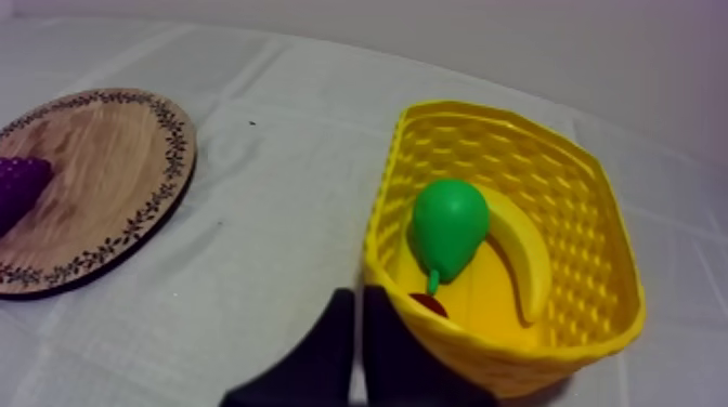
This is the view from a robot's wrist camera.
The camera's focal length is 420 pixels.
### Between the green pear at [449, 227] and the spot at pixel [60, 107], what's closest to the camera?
The green pear at [449, 227].

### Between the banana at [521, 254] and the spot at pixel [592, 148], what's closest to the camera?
The banana at [521, 254].

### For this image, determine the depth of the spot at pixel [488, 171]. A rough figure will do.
Roughly 37 cm.

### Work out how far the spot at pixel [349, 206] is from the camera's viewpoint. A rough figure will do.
Roughly 39 cm.

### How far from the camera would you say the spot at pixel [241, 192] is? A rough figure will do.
Roughly 37 cm.

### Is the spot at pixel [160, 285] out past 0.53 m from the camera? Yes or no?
No.

